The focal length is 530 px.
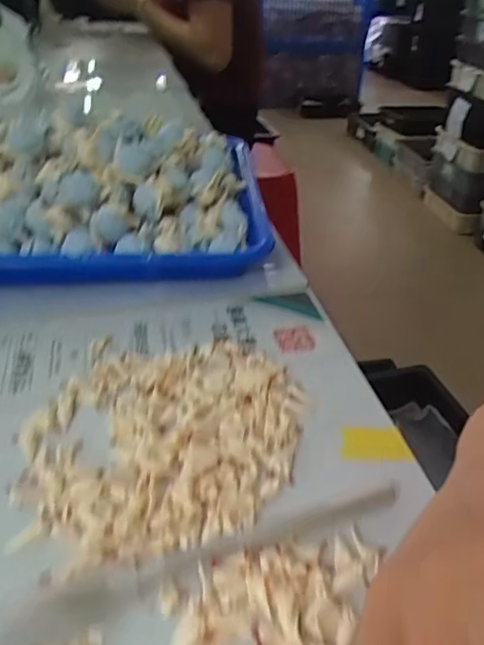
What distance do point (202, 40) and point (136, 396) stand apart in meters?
1.122

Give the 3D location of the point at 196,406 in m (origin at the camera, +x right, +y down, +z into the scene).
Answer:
(-0.022, 0.041, 0.267)

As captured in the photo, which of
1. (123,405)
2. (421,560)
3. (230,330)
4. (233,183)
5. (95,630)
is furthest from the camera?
(233,183)

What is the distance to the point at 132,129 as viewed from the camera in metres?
0.420

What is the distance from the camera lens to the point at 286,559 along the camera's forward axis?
0.659ft

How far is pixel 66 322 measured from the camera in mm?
328

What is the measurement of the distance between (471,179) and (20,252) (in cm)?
199.4

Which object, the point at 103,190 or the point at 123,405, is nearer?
the point at 123,405

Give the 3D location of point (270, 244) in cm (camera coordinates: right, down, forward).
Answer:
(2.0, -5.2, 35.4)

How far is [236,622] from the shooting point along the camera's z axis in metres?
0.186

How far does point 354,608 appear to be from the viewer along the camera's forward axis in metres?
0.189

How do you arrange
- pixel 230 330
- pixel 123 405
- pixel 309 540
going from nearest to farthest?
1. pixel 309 540
2. pixel 123 405
3. pixel 230 330

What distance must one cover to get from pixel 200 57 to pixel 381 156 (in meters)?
1.720

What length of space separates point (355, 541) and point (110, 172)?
0.933ft

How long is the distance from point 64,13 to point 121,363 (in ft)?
4.905

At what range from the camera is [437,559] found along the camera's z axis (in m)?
0.114

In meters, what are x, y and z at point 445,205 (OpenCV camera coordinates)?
(0.807, -0.462, 2.050)

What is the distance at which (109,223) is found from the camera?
34.8cm

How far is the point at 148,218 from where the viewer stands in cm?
36.8

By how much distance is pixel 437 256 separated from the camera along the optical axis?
6.247 feet

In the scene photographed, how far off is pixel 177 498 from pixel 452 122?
203.4cm

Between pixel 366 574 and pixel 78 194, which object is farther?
pixel 78 194

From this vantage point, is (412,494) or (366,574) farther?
(412,494)
